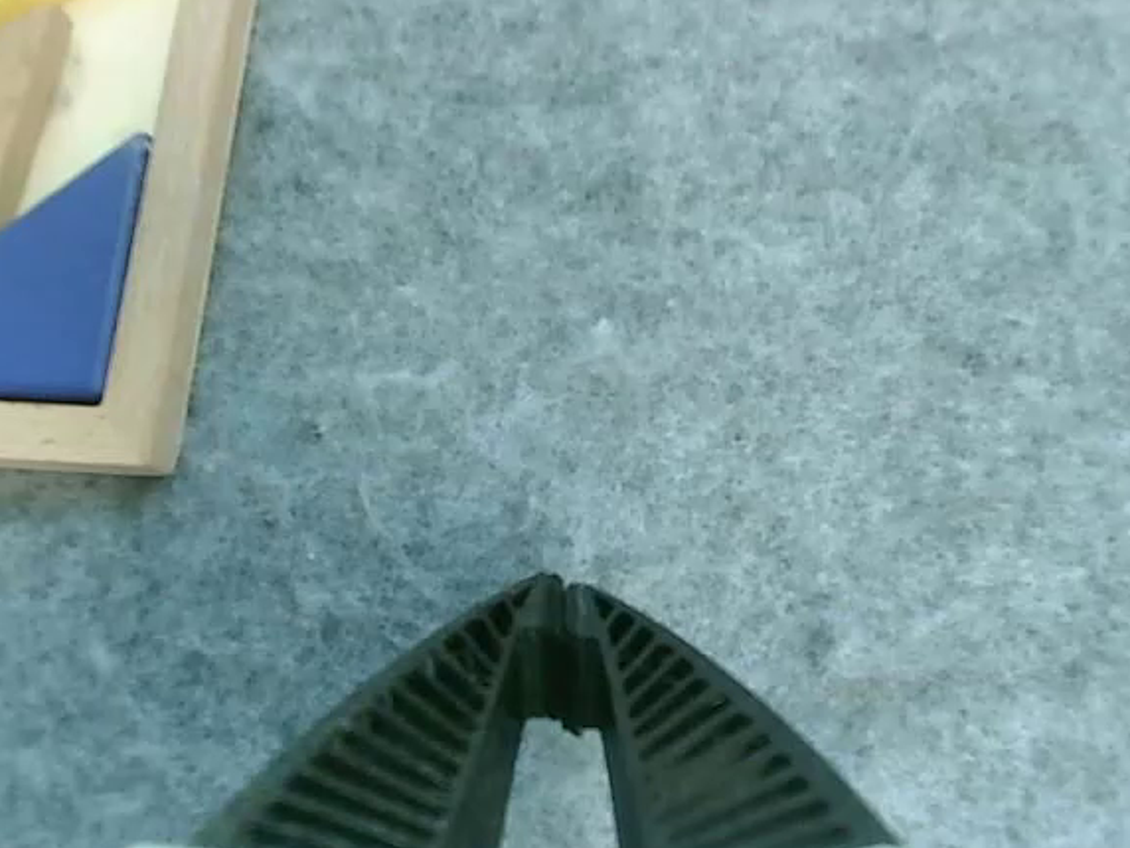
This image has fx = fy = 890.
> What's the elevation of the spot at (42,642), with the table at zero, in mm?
0 millimeters.
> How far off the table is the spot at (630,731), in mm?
46 millimeters.
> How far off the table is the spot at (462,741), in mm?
46 millimeters.
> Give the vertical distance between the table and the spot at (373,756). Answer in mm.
50 millimeters.
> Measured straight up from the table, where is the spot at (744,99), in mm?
0 millimeters.
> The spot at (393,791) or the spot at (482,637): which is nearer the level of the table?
The spot at (482,637).
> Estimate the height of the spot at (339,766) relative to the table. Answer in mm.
52 millimeters.
